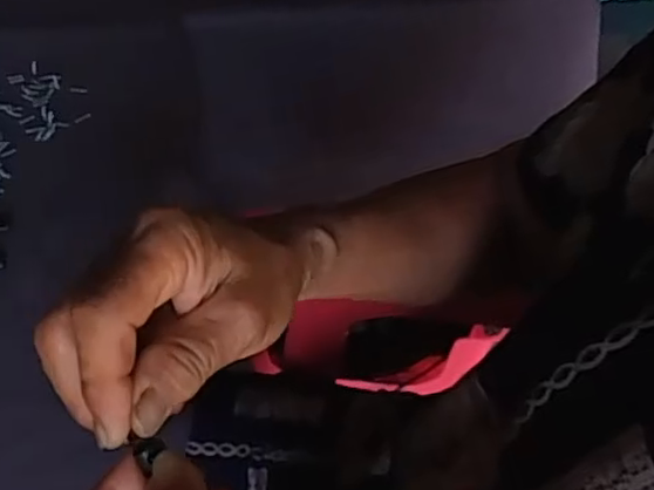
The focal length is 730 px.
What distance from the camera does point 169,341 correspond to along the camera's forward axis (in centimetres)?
24.8

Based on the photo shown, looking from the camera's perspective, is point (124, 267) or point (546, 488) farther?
point (546, 488)

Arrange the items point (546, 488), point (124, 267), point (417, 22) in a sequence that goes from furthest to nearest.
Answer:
point (417, 22), point (546, 488), point (124, 267)

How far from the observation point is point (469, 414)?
14.13 inches

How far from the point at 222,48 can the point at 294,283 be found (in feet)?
1.336

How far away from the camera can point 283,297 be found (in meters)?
0.280

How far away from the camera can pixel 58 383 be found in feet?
0.783

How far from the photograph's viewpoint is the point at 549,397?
0.299m

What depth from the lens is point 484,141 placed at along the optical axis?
29.35 inches

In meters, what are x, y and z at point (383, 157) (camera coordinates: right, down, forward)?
(0.053, -0.089, 0.743)

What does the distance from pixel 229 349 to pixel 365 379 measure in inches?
27.11

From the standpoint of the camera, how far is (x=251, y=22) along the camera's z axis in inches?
25.49

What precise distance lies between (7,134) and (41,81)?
67mm

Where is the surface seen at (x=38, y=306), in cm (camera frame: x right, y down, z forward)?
(-17.9, 3.9, 43.2)

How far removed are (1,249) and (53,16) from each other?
0.543m

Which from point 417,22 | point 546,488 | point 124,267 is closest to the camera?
point 124,267

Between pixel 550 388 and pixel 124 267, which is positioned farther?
pixel 550 388

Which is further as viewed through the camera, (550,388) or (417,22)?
(417,22)

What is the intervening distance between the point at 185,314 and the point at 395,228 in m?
0.138

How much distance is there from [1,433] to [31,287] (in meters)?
0.094

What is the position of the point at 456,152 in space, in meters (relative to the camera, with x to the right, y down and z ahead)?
(0.123, -0.093, 0.751)

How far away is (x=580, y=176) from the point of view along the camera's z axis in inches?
13.99

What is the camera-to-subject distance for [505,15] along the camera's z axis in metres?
0.680
